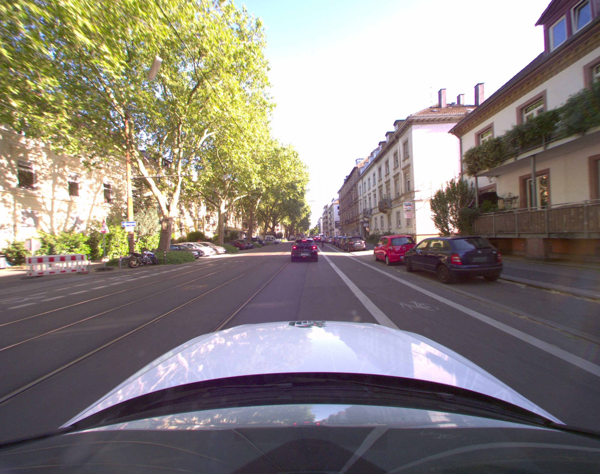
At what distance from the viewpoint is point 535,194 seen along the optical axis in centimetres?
894

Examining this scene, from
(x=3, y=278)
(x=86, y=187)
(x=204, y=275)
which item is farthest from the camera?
(x=86, y=187)

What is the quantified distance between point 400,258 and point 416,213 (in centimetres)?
1218

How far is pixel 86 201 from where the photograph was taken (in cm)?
2214

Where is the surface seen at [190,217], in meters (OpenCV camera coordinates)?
(-20.92, -3.35, 41.29)

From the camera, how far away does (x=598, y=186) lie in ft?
26.6

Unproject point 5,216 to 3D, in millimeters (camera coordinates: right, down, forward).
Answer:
(-21390, -1335, 16056)

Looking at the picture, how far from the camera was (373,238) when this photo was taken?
34.4 meters

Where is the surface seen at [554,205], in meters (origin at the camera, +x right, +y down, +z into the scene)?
(10.46, -1.25, 9.38)

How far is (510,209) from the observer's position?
1132 cm

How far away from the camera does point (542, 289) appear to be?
571 centimetres

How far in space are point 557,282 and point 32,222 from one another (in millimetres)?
30627

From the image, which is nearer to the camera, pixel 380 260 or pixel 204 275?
pixel 204 275

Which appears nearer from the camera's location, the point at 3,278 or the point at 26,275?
the point at 3,278

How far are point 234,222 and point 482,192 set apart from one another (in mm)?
61410

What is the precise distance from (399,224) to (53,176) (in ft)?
110

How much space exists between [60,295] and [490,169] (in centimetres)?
1790

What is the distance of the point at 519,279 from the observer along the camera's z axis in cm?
653

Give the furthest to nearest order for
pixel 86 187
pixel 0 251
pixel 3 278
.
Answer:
pixel 86 187 > pixel 0 251 > pixel 3 278

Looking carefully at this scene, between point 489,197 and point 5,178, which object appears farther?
point 5,178

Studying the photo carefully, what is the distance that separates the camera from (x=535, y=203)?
29.3ft

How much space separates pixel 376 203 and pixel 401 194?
898 centimetres

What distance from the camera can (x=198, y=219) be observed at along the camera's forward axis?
44066 mm
